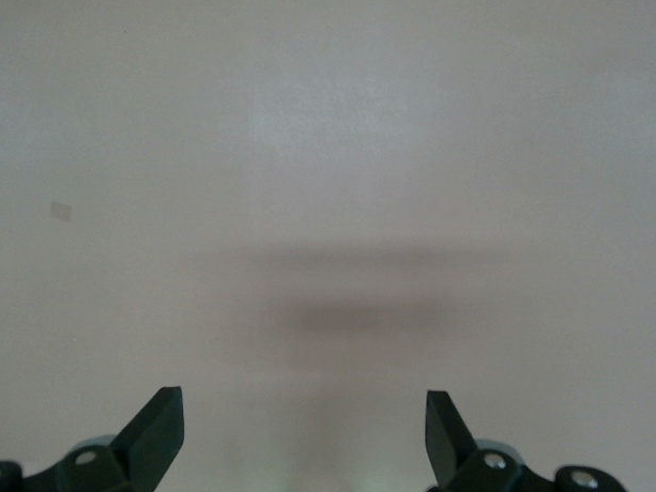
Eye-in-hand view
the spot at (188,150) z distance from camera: 0.568 metres
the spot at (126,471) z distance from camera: 0.118 metres
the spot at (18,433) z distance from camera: 0.659 metres
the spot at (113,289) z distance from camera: 0.608 metres
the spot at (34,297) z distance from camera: 0.615 metres
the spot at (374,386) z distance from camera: 0.621 metres
